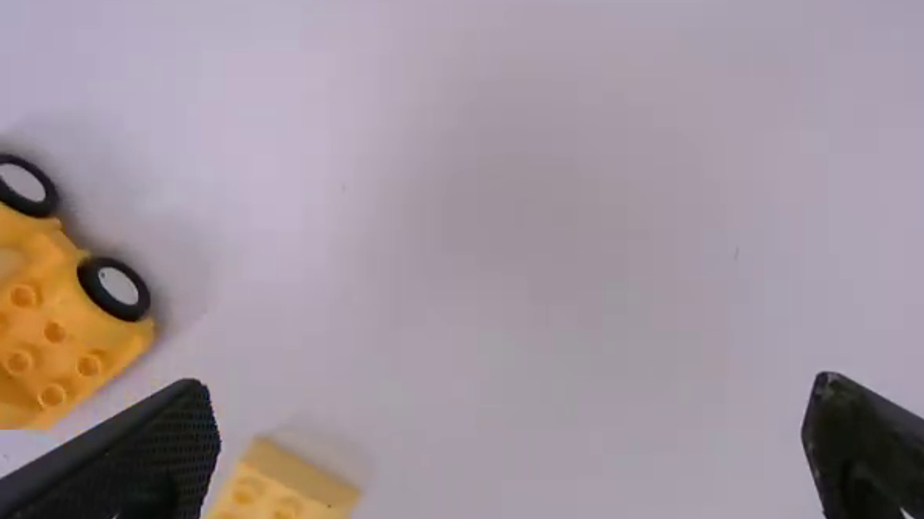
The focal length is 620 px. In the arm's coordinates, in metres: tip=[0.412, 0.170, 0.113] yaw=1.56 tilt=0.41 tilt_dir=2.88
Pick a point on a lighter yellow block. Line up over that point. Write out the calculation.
Lighter yellow block: pixel (280, 507)
Going straight down, the gripper lands at: (468, 253)
Offset right in the picture ≈ -0.070 m
Offset up in the picture ≈ -0.089 m
Picture right, in the arm's axes = (cos(yaw), sin(yaw)) = (cos(1.56), sin(1.56)) = (0.011, 1.000)
Picture up, in the arm's axes = (-sin(yaw), cos(yaw)) = (-1.000, 0.011)
Move = offset right × picture right + offset up × picture up = -0.070 × (0.011, 1.000) + (-0.089) × (-1.000, 0.011) = (0.088, -0.071) m
Target = tip + move = (0.412, 0.170) + (0.088, -0.071) = (0.500, 0.099) m
Length of the move = √(0.088² + (-0.071)²) = 0.113 m
Lined up already (within 0.02 m)? 0.113 ≥ 0.02, so no
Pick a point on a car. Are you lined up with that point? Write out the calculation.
Car: pixel (74, 304)
Going straight down, the gripper lands at: (468, 253)
Offset right in the picture ≈ -0.132 m
Offset up in the picture ≈ -0.010 m
Picture right, in the arm's axes = (cos(yaw), sin(yaw)) = (cos(1.56), sin(1.56)) = (0.011, 1.000)
Picture up, in the arm's axes = (-sin(yaw), cos(yaw)) = (-1.000, 0.011)
Move = offset right × picture right + offset up × picture up = -0.132 × (0.011, 1.000) + (-0.010) × (-1.000, 0.011) = (0.009, -0.132) m
Target = tip + move = (0.412, 0.170) + (0.009, -0.132) = (0.421, 0.038) m
Length of the move = √(0.009² + (-0.132)²) = 0.132 m
Lined up (within 0.02 m)? 0.132 ≥ 0.02, so no
